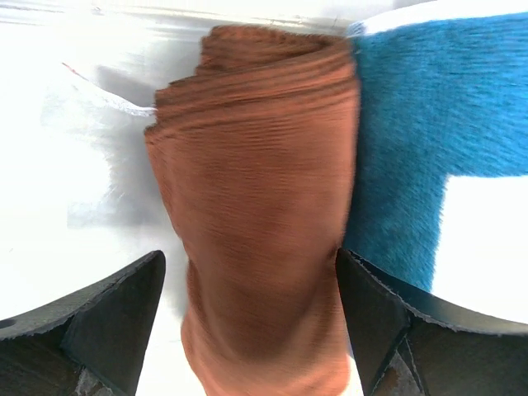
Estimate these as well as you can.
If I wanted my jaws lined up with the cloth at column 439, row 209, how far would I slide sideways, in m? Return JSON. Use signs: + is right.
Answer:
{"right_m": 0.071}
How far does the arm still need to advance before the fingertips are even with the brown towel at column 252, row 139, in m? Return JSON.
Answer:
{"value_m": 0.007}
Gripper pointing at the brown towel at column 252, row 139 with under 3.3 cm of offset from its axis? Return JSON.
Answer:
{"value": false}
